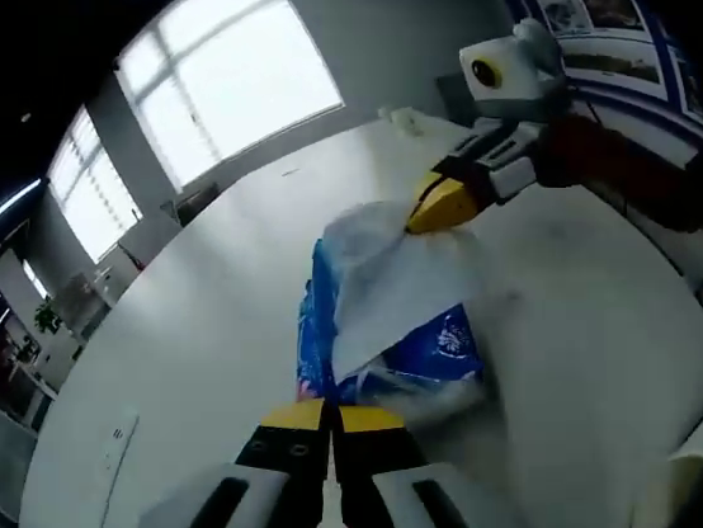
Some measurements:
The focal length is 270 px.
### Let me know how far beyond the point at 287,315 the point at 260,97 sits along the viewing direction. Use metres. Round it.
1.5

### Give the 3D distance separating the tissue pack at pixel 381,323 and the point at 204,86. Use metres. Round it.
2.5

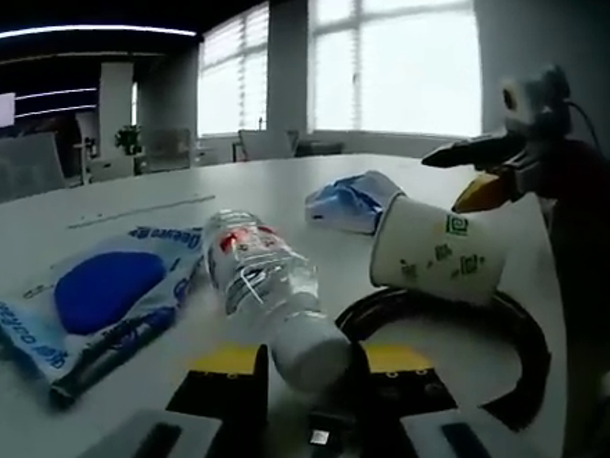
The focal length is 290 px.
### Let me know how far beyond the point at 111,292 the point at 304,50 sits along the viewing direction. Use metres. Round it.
2.5

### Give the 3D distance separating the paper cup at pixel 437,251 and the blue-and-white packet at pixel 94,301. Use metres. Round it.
0.2

